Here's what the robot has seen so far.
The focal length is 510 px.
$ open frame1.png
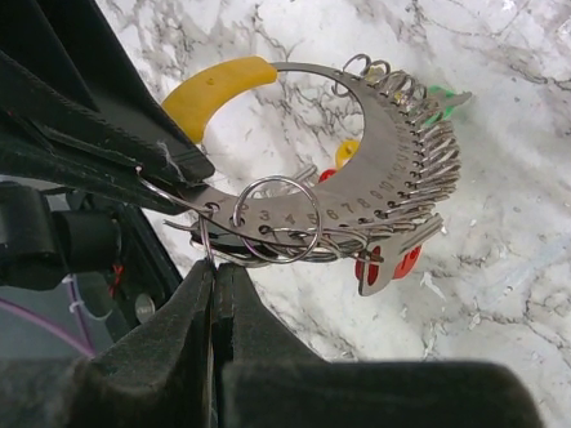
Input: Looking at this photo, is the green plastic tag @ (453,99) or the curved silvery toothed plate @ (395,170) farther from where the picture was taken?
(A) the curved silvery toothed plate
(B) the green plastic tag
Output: B
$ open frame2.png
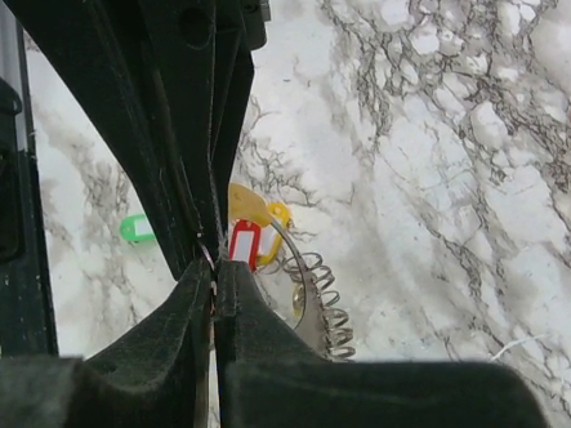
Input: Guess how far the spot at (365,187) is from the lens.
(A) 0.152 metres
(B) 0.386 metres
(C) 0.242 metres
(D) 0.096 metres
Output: B
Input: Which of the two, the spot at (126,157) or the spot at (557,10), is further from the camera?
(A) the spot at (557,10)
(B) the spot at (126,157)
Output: A
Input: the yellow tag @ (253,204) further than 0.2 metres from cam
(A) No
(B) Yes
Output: B
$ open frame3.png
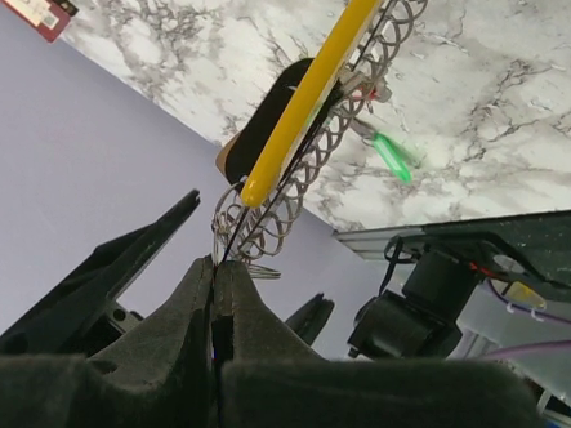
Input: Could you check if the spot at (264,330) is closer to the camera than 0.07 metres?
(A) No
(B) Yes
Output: A
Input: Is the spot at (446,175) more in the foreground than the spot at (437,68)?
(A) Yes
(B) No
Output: B
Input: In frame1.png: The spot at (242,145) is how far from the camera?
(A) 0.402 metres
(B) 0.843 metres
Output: A
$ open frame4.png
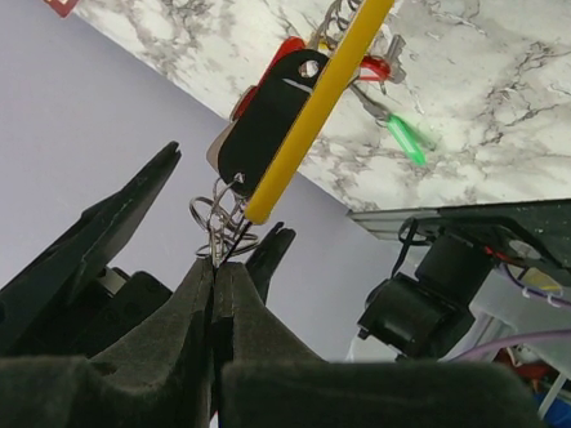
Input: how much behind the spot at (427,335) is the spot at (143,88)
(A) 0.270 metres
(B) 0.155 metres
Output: A
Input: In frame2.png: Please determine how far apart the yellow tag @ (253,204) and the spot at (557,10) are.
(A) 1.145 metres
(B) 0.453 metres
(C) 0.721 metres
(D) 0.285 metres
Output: D
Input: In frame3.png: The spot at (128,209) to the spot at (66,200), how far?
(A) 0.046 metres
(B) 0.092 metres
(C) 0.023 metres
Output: B
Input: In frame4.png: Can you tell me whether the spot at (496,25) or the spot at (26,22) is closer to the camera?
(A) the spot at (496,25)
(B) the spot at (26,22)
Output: A
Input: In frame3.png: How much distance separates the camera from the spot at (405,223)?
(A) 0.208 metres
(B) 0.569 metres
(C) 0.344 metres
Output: B
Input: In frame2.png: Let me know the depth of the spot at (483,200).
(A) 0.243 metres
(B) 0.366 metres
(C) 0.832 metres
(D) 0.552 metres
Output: B
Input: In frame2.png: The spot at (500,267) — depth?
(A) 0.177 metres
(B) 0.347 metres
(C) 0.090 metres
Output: B
